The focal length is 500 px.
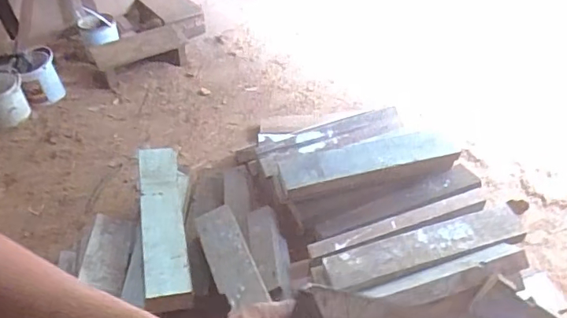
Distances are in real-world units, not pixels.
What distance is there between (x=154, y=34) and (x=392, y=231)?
1.30m

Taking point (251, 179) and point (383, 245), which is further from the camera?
point (251, 179)

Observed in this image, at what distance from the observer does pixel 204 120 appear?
75.72 inches

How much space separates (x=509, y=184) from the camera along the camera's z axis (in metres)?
1.69

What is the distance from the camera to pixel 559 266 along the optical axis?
144.5 centimetres

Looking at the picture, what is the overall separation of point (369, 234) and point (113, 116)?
3.806ft

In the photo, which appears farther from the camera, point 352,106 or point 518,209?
point 352,106

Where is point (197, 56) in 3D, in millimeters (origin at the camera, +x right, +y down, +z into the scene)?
(-397, -473, 2283)

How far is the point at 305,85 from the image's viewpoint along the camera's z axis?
2072mm

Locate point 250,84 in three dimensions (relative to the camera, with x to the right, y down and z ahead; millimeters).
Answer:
(-133, -302, 2013)

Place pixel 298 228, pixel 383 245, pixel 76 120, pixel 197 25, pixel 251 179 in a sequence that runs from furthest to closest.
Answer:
1. pixel 197 25
2. pixel 76 120
3. pixel 251 179
4. pixel 298 228
5. pixel 383 245

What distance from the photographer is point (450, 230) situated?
4.342 feet

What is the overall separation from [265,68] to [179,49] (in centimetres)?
37.7

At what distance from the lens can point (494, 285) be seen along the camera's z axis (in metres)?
1.17

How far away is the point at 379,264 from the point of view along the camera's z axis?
1.29 m

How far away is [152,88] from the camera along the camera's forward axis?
2.07m

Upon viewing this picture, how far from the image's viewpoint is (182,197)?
4.828ft

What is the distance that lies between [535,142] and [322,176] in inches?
38.38

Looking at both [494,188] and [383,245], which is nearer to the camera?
[383,245]

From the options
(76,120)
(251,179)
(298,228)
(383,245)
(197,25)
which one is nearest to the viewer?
(383,245)

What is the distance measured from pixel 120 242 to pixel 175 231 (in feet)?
0.55

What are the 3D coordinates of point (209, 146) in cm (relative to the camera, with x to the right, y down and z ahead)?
(-28.7, -4.7, 191.3)

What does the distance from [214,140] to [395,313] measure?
0.98m
